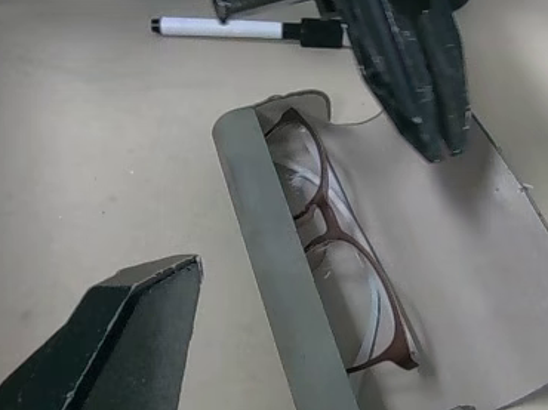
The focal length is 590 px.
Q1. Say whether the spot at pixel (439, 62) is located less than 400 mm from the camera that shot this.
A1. Yep.

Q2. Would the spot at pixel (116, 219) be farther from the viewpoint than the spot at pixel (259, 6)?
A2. Yep.

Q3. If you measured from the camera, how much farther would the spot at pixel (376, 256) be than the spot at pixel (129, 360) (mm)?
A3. 172 mm.

